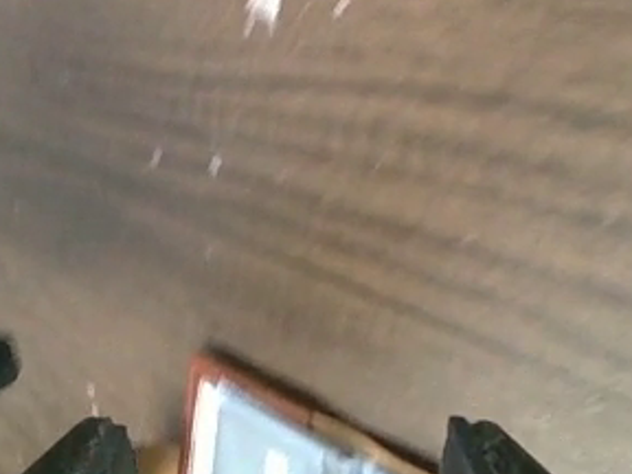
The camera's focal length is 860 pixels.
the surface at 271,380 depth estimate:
0.279 m
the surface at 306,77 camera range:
0.252 m
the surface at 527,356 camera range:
0.214 m
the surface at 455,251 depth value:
0.224 m
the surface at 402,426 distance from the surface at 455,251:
0.054 m
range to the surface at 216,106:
0.281 m
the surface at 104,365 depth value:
0.347 m
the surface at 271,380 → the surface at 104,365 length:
0.098 m
